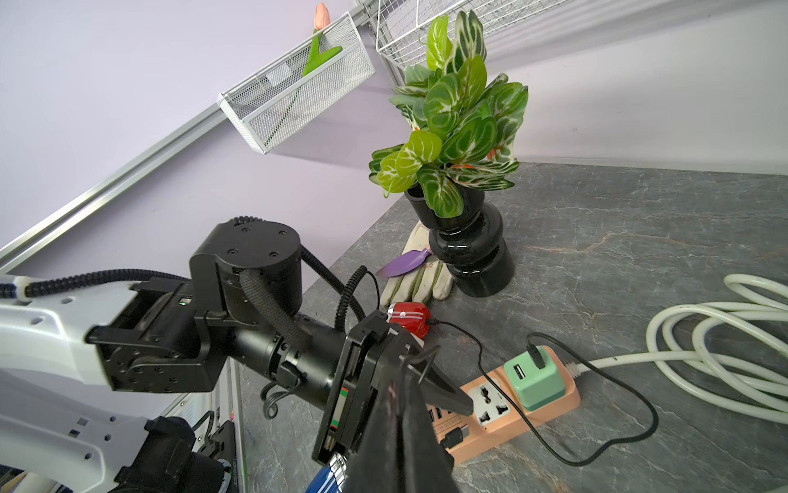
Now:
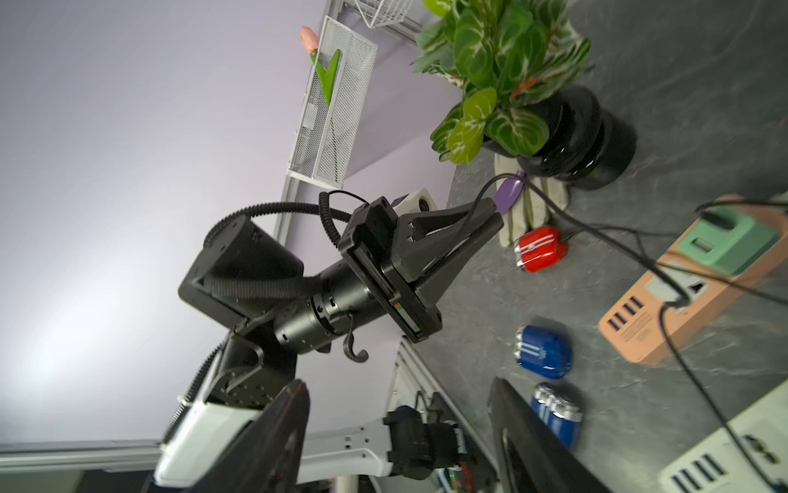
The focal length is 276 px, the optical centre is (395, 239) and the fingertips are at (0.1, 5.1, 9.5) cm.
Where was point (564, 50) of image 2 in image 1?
[500, 162]
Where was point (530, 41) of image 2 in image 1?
[482, 131]
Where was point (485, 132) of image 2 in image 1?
[417, 176]
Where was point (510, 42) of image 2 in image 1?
[469, 120]
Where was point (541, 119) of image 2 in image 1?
[461, 199]
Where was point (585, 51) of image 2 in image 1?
[512, 169]
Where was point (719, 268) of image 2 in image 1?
[522, 397]
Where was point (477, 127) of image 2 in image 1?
[413, 162]
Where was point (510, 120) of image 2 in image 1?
[440, 182]
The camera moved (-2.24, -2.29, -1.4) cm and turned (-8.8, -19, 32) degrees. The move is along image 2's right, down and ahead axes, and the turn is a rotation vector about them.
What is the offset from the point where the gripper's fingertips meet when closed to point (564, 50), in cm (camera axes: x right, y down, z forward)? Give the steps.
Same point in image 1: (500, 162)
Lens distortion: small, but non-square pixels can throw off triangulation
Depth ≈ 19.7 cm
Right of the camera ≈ 12.1 cm
Down from the camera ≈ -12.6 cm
Offset = (right, down, depth) − fingertips = (12.1, -12.6, 19.7) − (0.1, 5.1, 9.5) = (12.0, -17.7, 10.2) cm
If I closed now, would that point be between the fingertips? no
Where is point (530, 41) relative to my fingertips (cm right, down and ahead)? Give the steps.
Same point in image 1: (482, 131)
Lens distortion: small, but non-square pixels can throw off triangulation
Depth ≈ 18.4 cm
Right of the camera ≈ 8.9 cm
Down from the camera ≈ -12.3 cm
Offset = (right, down, depth) − fingertips = (8.9, -12.3, 18.4) − (0.1, 5.1, 9.5) = (8.8, -17.4, 8.9) cm
If I closed now, would that point be between the fingertips? no
